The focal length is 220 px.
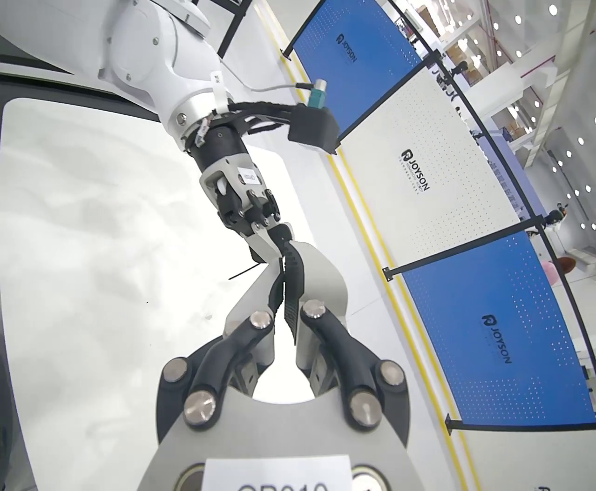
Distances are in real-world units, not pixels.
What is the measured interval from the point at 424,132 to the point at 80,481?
2060 mm

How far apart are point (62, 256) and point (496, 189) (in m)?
2.04

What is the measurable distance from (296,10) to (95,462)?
2.95 metres

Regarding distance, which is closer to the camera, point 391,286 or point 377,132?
point 377,132

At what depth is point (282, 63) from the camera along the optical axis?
2.05m

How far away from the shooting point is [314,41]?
6.175ft

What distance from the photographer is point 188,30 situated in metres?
0.21

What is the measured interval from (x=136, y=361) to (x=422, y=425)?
86.01 inches

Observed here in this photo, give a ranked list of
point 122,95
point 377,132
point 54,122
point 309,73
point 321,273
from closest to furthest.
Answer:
point 321,273 → point 122,95 → point 54,122 → point 377,132 → point 309,73

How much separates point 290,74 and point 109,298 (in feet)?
8.18

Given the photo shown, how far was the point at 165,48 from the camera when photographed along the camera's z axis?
19.2 cm

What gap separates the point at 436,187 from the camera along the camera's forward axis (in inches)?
61.34

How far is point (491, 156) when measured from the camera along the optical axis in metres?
1.44

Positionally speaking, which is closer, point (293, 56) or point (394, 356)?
point (394, 356)

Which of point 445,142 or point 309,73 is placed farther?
point 309,73

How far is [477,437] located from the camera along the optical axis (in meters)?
1.70

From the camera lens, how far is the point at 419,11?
383.0 cm

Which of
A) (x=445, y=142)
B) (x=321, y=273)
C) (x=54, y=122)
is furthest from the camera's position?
(x=445, y=142)

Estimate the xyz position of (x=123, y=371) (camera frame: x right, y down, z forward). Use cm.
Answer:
(-21.2, 15.9, 28.5)

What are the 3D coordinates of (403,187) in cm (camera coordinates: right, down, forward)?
(85.9, -44.4, 167.5)

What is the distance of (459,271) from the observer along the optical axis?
1.65m

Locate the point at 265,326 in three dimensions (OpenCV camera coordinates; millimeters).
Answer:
(-9, 29, 83)

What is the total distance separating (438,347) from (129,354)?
227.8 centimetres
